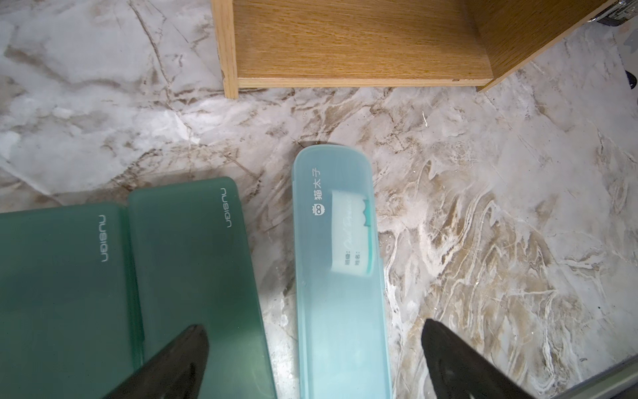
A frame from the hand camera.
<question>How far must you still advance to be level with the loose blue case @ column 338, row 276, in millimetres? Digits only.</question>
<answer>76</answer>
<question>The inner green case @ column 193, row 259 vs the outer green case @ column 62, row 293, closer to tool tip?</question>
<answer>inner green case</answer>
<question>distance left right from fingers to the loose blue case @ column 338, row 276, in millimetres? Digits only. Count right as positive.</question>
<answer>18</answer>
